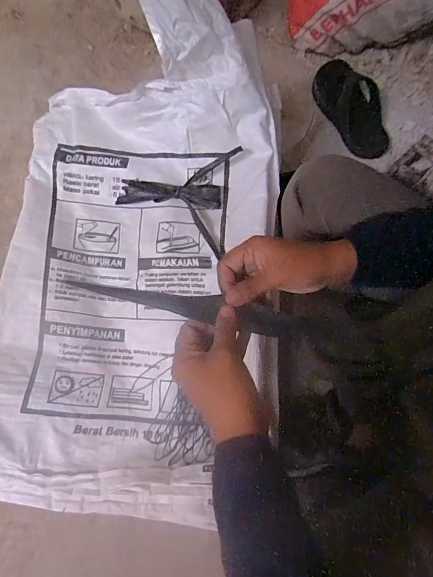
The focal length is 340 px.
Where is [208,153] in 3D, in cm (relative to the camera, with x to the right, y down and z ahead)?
(-1.3, -21.9, 55.5)

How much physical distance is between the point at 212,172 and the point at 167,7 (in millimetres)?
212

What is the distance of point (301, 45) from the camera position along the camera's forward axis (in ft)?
2.926

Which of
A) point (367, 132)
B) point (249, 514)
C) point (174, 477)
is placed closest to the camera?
point (249, 514)

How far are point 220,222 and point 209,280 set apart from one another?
0.093 meters

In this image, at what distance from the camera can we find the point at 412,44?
0.873 metres

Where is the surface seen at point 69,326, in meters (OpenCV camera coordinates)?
(-0.227, 0.059, 0.526)

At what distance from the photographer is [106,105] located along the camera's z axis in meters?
0.561

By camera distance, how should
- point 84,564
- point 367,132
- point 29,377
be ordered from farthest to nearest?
point 367,132 > point 84,564 > point 29,377

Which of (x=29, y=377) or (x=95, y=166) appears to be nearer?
(x=29, y=377)

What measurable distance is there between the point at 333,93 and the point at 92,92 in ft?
1.851

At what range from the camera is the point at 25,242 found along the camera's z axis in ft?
1.732

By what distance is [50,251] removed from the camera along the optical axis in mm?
536

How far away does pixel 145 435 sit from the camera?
1.652 feet

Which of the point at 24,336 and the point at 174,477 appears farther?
the point at 24,336

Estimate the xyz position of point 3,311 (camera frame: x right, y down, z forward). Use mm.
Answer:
(-317, 34, 510)

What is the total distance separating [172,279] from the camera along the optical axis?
0.527 meters

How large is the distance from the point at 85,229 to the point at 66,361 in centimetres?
21.4

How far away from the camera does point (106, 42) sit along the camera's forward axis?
957 millimetres

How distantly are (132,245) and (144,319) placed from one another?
4.96 inches

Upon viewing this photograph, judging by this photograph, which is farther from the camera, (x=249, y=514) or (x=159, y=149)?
(x=159, y=149)

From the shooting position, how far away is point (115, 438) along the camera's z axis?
19.82 inches

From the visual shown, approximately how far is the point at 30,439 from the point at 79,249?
0.290 m
